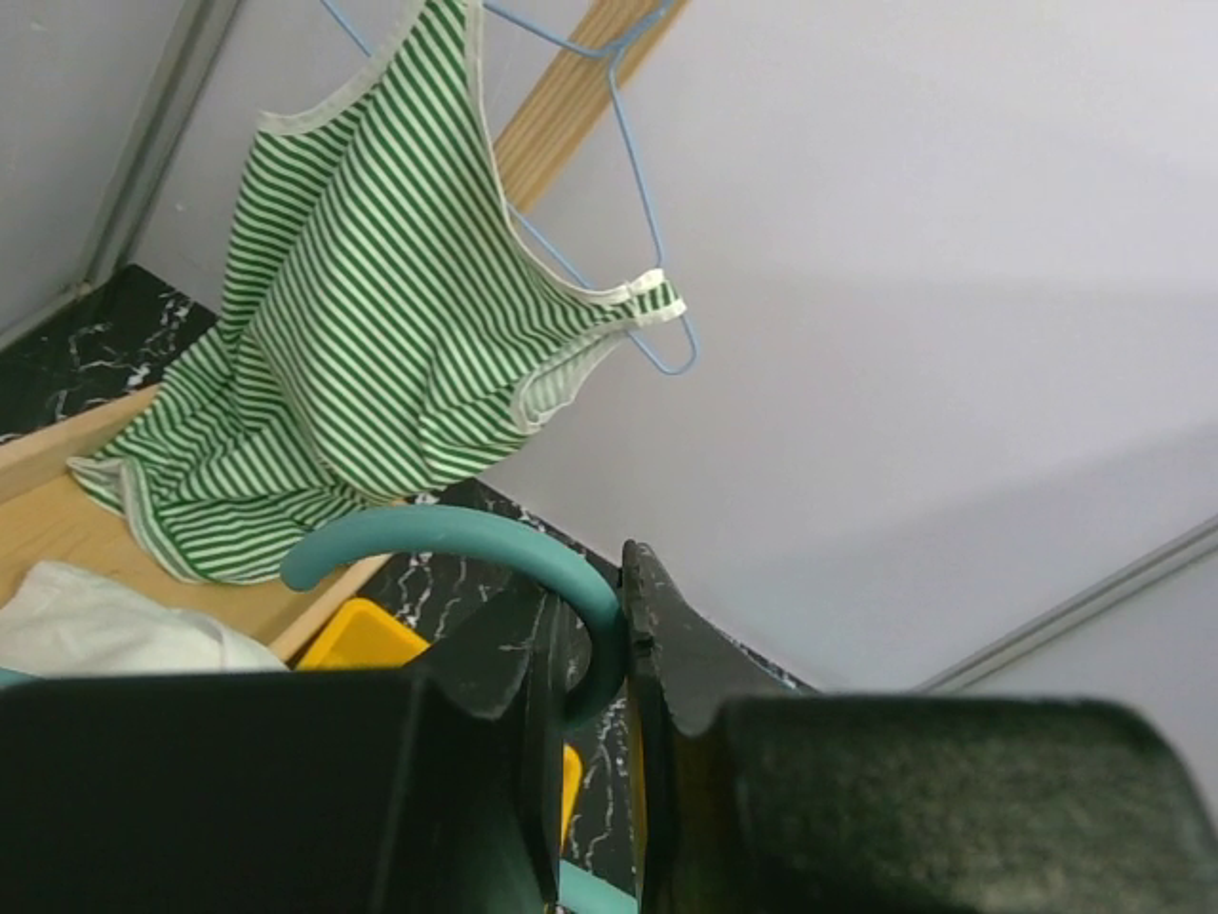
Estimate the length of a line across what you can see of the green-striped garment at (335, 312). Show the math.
Physical size ≈ 26.9 cm
Endpoints: (240, 193), (468, 476)
Apparent size = √((468 - 240)² + (476 - 193)²) = 363 px
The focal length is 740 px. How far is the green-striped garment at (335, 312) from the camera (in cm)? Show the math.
Depth = focal length × physical size / apparent size = 740 × 26.9 / 363 = 54.8 cm
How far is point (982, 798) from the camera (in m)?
0.031
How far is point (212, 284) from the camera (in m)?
0.771
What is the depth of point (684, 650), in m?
0.092
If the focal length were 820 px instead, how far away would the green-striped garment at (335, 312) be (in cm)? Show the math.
Depth = focal length × physical size / apparent size = 820 × 26.9 / 363 = 60.8 cm
